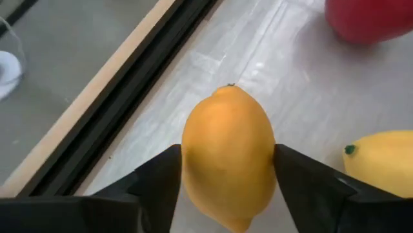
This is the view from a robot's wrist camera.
The horizontal offset in the image from the tool tip to the red fruit at x=371, y=18 is 95 mm right.
Relative to where the jaws point in the wrist view, the red fruit at x=371, y=18 is 70 mm up.
